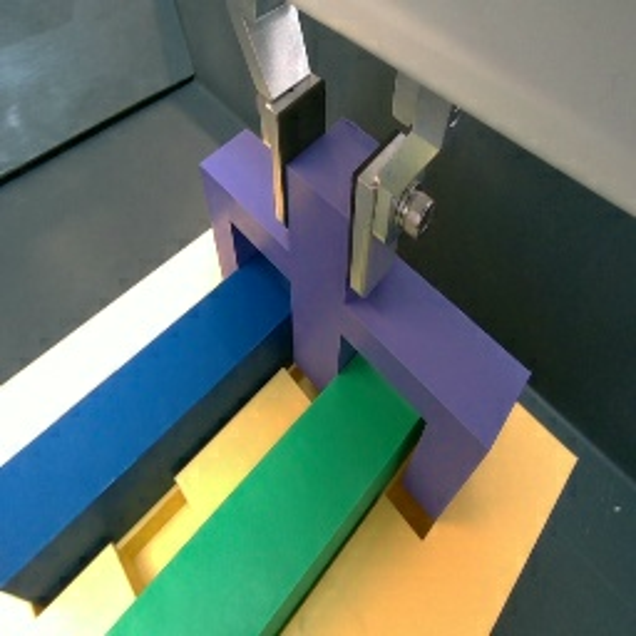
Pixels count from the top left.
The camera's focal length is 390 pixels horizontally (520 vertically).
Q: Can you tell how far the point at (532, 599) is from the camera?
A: About 20.9 centimetres
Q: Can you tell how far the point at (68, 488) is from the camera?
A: About 15.5 centimetres
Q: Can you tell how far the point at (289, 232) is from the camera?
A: About 15.7 centimetres
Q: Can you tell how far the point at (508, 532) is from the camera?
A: About 17.4 centimetres
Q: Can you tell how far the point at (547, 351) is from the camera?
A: About 25.6 centimetres
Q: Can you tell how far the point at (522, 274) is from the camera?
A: About 25.5 centimetres
